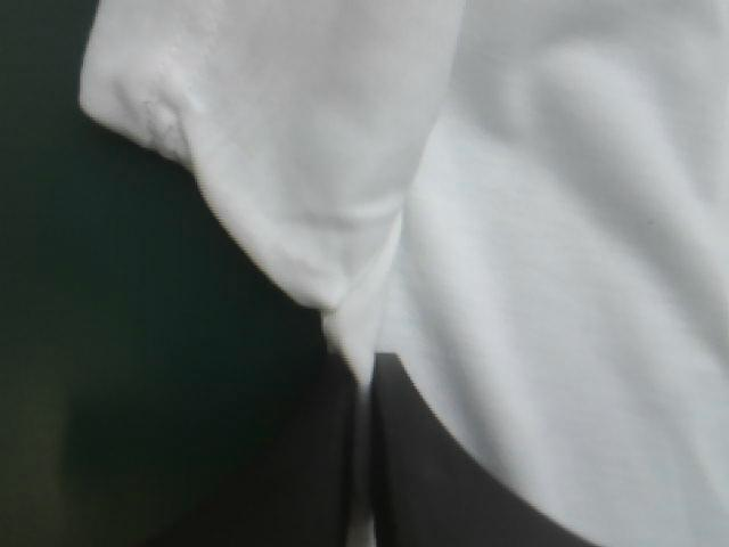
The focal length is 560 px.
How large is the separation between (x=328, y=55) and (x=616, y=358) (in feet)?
0.321

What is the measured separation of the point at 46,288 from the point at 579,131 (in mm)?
126

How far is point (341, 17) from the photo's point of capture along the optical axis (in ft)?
0.411

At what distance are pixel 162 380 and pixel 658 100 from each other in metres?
0.135

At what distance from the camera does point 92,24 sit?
124 mm

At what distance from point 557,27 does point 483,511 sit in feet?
0.376

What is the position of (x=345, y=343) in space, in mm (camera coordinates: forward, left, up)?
(120, 3, -21)

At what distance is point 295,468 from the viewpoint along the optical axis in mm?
75

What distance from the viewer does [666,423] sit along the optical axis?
0.448ft

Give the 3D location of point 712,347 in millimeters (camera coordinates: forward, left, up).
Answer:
(139, -86, -25)

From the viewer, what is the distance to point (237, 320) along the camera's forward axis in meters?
0.125

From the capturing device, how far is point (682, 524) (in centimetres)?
13.6

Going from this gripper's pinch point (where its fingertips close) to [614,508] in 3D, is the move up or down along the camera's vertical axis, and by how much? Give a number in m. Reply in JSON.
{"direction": "down", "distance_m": 0.031}

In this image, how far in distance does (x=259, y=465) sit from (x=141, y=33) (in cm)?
9.4

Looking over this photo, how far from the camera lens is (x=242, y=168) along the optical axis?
0.123 meters

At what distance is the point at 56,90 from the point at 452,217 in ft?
0.300

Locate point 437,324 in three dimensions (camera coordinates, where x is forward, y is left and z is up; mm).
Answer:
(127, -18, -18)

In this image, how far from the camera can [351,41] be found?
125 millimetres

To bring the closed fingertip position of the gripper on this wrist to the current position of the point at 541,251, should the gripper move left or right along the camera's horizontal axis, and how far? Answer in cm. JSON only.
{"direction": "right", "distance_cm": 4.2}

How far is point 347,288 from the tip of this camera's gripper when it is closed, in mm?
23

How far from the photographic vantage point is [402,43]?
127 mm

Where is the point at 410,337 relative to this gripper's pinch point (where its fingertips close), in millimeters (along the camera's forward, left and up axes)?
(7, -10, 11)
